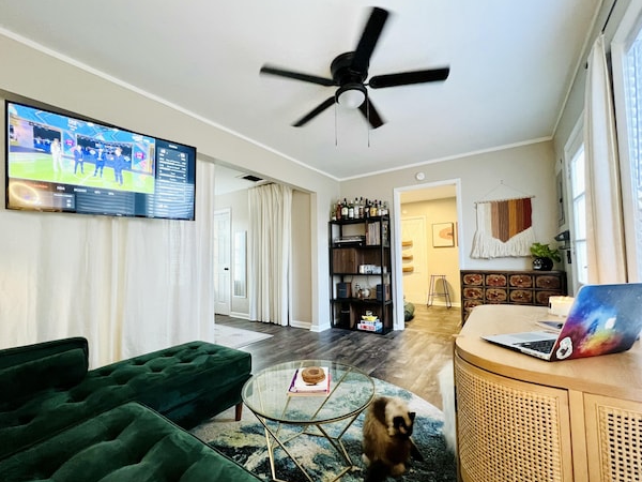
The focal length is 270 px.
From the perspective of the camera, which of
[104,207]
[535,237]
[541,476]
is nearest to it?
[541,476]

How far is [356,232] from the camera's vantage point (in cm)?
489

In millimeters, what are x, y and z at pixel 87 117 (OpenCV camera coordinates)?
(-1824, -961, 2100)

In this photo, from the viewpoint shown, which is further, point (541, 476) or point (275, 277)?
point (275, 277)

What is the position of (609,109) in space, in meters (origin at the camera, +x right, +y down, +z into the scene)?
(1.48, -0.67, 1.43)

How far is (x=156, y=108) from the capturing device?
2513 mm

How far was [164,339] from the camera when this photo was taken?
2559 mm

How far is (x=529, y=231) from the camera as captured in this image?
3.57m

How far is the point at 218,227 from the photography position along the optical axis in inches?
237

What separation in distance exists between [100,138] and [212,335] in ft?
6.96

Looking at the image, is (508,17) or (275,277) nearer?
(508,17)

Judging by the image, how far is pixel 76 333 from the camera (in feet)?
6.71

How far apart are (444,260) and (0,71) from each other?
706 centimetres

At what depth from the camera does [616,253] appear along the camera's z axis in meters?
1.41

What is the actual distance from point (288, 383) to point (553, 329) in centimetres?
142

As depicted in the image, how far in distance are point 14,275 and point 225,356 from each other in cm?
153

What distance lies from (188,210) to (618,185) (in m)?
3.08

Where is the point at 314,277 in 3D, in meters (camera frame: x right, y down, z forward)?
(-0.12, 0.62, 4.52)

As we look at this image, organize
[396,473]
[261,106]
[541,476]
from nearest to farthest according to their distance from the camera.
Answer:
[541,476]
[396,473]
[261,106]

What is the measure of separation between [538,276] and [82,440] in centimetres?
406

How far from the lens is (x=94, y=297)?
2155 mm

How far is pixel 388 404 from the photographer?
149 centimetres

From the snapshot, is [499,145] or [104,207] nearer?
[104,207]
